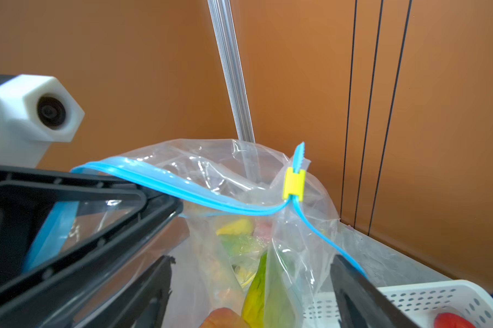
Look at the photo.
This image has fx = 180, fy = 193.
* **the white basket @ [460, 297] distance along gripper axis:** 0.109 m
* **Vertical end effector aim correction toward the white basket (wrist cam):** down
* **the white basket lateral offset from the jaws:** right 0.327 m
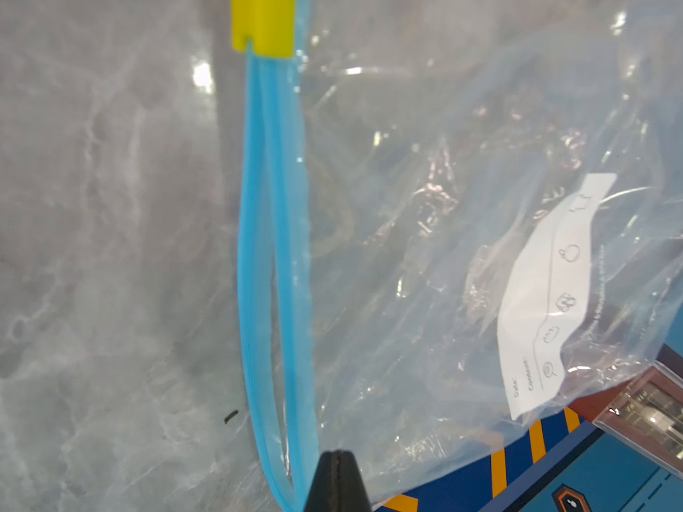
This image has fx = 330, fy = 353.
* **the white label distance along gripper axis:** 0.084 m
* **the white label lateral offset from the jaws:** right 0.106 m
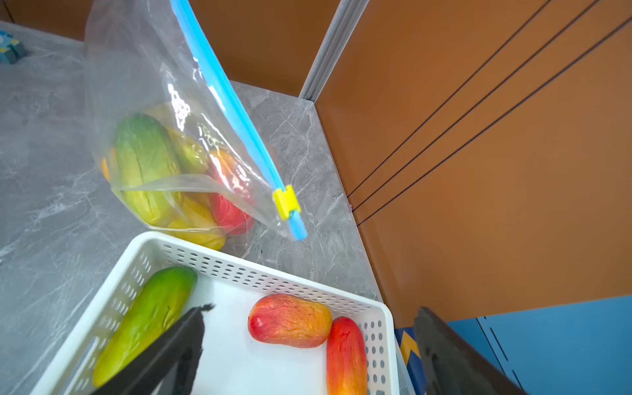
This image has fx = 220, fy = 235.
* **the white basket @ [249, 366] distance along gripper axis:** 0.098 m
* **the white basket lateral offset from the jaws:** left 0.079 m
